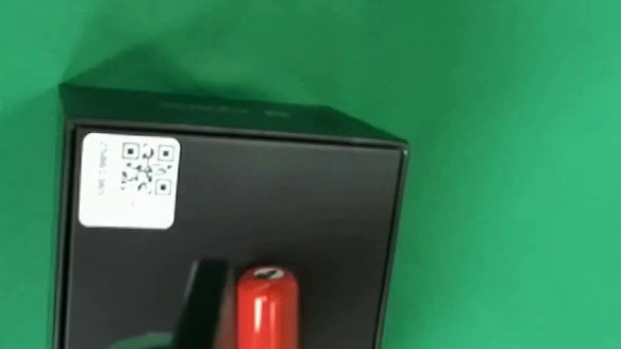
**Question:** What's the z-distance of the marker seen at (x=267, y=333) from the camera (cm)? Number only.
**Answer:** 22.7

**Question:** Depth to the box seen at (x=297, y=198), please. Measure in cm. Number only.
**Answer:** 23.0

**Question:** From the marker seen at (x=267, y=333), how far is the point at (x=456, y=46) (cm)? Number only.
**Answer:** 15.6

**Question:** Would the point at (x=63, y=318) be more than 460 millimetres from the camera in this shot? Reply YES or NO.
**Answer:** NO

